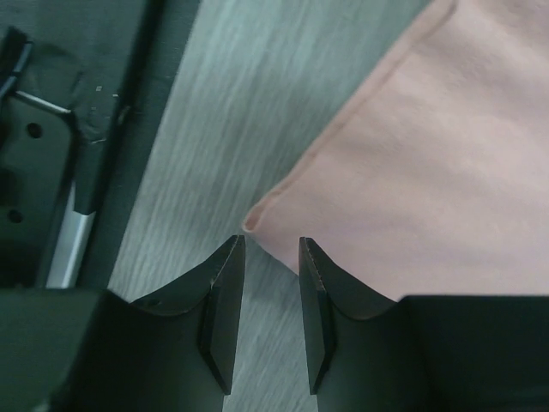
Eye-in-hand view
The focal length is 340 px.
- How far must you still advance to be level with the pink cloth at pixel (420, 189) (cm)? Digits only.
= 2.8
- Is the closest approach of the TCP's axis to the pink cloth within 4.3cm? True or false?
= False.
